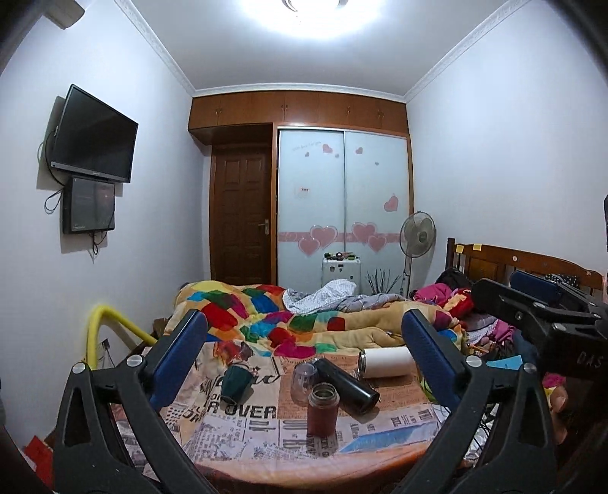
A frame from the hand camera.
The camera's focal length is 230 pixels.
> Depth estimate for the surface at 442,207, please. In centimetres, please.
189 cm.
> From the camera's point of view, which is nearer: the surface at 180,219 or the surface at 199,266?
The surface at 180,219.
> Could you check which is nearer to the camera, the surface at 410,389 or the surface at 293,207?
The surface at 410,389.
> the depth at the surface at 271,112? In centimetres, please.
228 cm.
